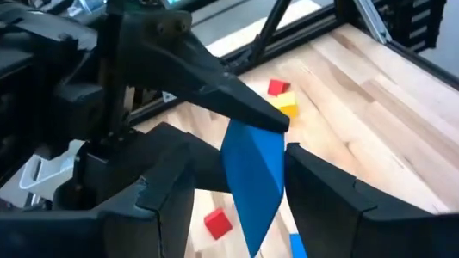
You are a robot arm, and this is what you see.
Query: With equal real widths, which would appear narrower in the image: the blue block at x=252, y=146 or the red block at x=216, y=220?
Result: The red block
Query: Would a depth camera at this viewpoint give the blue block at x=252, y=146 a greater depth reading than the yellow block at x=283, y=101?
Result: No
